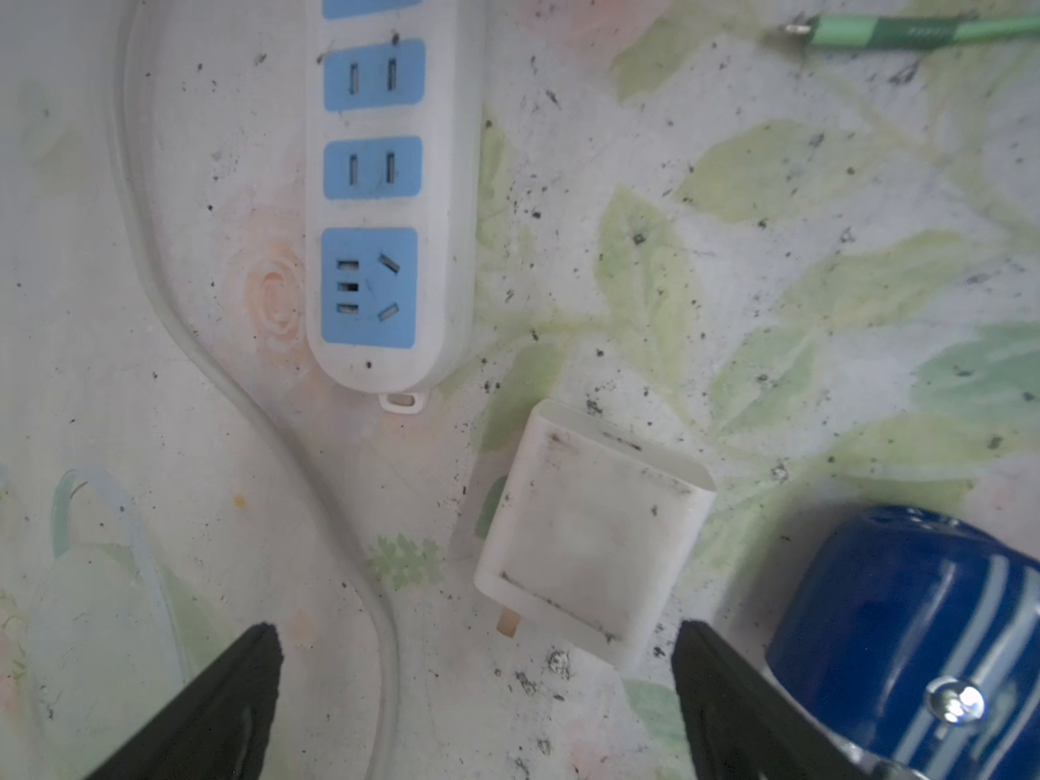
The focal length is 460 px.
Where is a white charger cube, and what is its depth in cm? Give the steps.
Pixel: (607, 502)
Opposite edges: (502, 494), (678, 574)
Span in the image = sqrt((678 - 502)**2 + (574 - 494)**2) = 193 px
True span ~ 5.3 cm
Distance = focal length * true span / span in the image = 460 * 5.3 / 193 = 12.6 cm
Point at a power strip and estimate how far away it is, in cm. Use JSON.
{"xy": [394, 75], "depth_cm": 14.0}
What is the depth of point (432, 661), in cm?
19.3
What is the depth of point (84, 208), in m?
0.228
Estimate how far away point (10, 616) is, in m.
0.290
